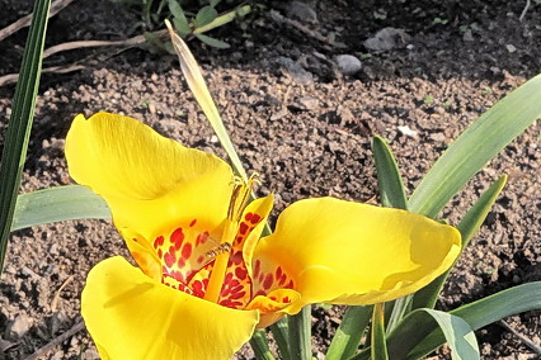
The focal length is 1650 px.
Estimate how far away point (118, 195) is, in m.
0.532
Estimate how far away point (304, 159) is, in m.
0.966
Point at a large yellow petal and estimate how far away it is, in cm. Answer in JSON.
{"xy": [356, 250], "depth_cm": 53.0}
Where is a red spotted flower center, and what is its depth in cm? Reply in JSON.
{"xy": [219, 259], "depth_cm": 53.8}
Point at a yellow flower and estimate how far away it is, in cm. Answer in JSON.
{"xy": [222, 254], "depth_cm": 54.1}
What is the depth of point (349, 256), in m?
0.529
